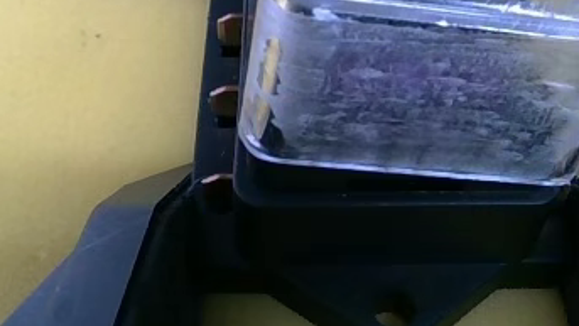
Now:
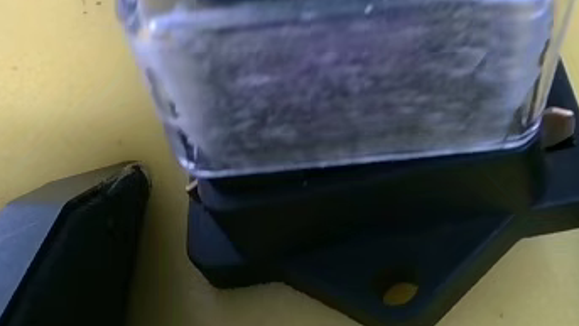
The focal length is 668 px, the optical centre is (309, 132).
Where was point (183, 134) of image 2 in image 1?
moved
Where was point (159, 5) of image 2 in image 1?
moved
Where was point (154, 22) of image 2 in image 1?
moved
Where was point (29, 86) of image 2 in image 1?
[31, 116]
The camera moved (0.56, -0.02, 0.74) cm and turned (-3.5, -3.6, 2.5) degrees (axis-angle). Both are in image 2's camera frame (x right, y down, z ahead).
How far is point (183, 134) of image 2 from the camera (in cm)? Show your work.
In image 1: it moved, so can't triangulate
Estimated depth ≈ 7.3 cm
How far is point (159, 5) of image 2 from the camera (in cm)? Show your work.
In image 1: it moved, so can't triangulate
Estimated depth ≈ 6.6 cm
